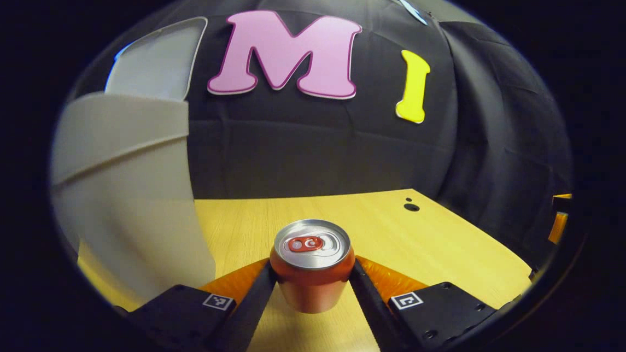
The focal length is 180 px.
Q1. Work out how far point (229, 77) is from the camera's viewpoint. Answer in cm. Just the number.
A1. 29.2

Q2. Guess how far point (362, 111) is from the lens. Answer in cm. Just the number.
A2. 40.9

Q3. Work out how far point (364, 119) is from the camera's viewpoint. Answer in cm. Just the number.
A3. 42.0

